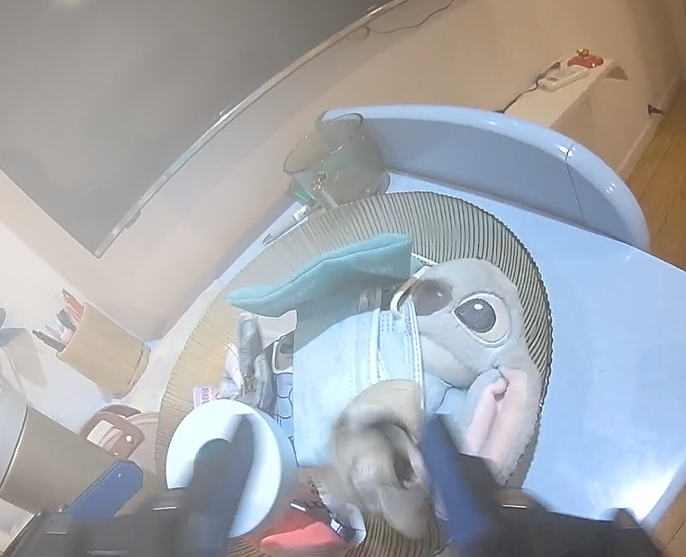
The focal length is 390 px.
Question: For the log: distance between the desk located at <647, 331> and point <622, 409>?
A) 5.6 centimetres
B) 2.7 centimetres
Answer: A)

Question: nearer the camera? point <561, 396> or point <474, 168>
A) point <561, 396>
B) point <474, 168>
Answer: A)

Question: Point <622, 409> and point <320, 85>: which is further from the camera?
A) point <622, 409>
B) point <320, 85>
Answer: B)

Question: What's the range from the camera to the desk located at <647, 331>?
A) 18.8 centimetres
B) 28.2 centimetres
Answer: A)

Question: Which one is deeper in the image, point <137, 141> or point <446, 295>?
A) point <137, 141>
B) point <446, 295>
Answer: A)

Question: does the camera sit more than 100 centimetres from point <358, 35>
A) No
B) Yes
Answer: A)

